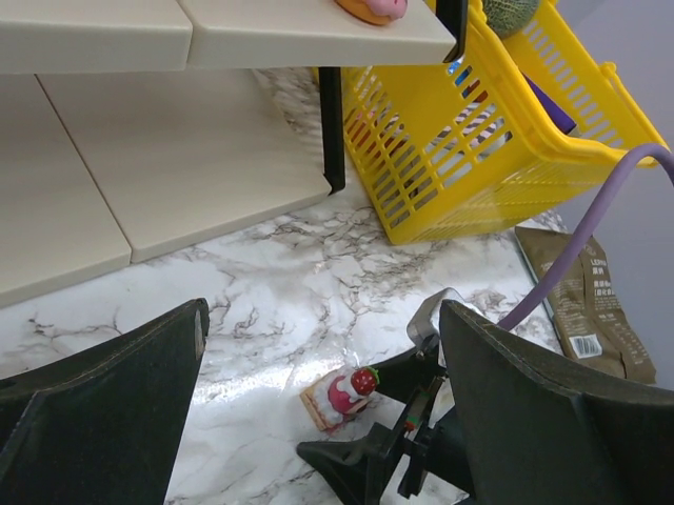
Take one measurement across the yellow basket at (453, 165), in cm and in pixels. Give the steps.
Real span ≈ 35.9 cm
Edge pixels: (362, 178), (594, 62)
Span in pixels = √((594 - 362)² + (178 - 62)²) = 259 px
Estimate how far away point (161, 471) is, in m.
0.112
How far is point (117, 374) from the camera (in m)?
0.090
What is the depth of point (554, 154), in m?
0.337
